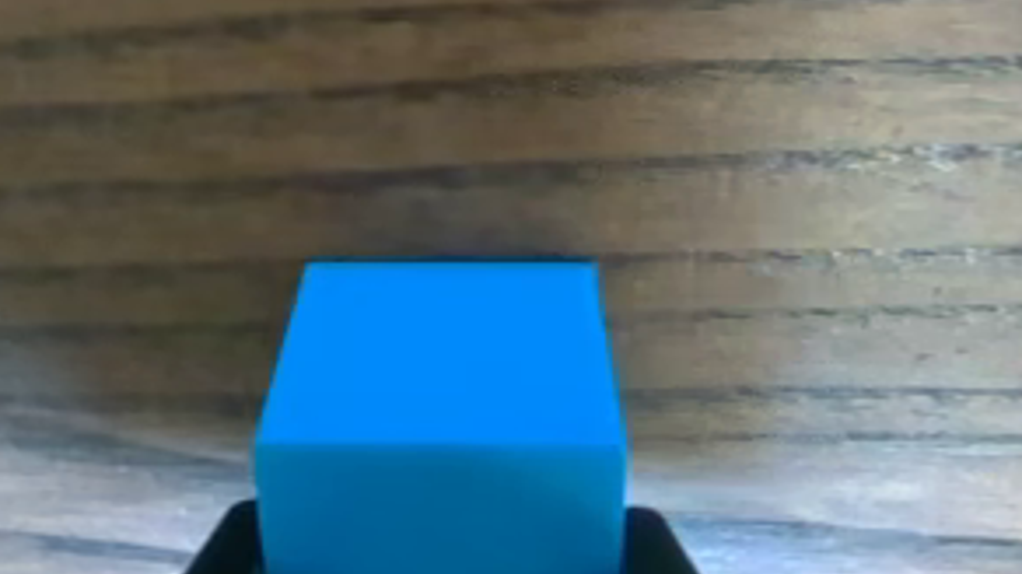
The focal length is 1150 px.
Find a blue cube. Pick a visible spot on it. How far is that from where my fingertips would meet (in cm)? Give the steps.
Where the fingertips would meet: at (463, 570), depth ≈ 9.9 cm
Blue cube: at (439, 439), depth ≈ 8.1 cm
Ahead = object depth - fingertip depth = 8.1 - 9.9 = -1.8 cm
Right of the fingertips ≈ -0.2 cm
Down from the fingertips ≈ -1.5 cm
Total distance = sqrt(ahead^2 + right^2 + down^2) = sqrt((-1.8)^2 + (-0.2)^2 + (-1.5)^2) = 2.4 cm
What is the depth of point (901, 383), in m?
0.108
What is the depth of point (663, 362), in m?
0.108
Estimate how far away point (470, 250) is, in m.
0.104
